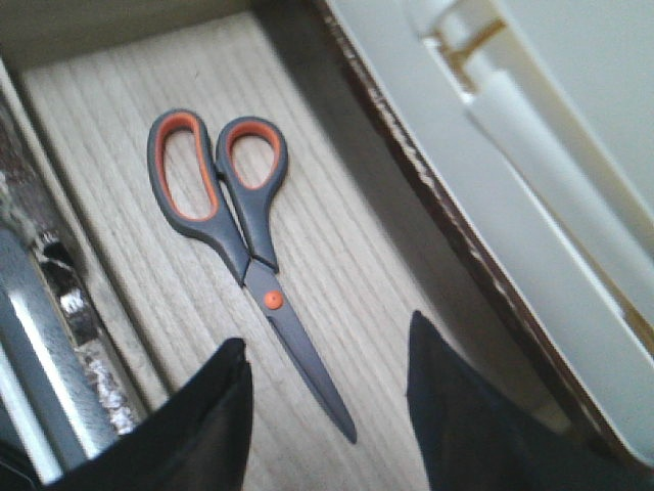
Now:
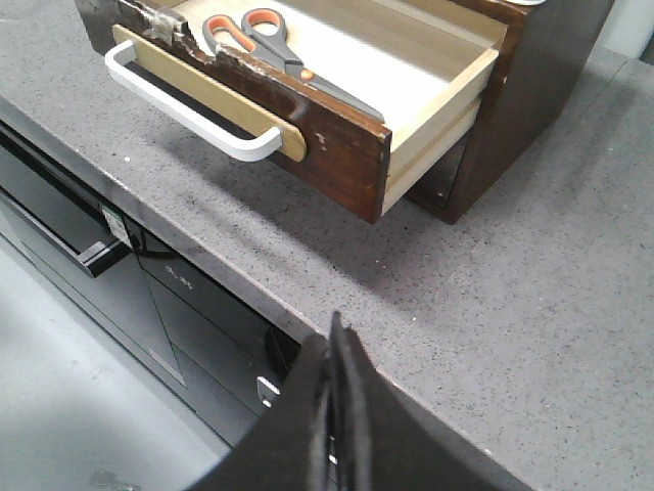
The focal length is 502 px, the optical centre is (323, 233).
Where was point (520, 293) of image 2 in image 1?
out of view
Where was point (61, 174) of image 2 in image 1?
out of view
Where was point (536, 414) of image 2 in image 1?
out of view
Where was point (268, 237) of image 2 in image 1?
hidden
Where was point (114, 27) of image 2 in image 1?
out of view
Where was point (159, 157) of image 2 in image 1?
hidden
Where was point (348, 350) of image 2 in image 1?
on the gripper
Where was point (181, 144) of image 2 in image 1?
hidden
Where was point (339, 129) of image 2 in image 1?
out of view
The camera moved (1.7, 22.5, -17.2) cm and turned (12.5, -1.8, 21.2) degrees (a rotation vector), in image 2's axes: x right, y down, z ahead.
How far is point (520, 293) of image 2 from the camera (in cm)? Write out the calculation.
Same point in image 1: out of view, so can't triangulate
Depth ≈ 43.9 cm
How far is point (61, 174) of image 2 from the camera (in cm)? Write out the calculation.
Same point in image 1: out of view, so can't triangulate
Depth ≈ 60.7 cm
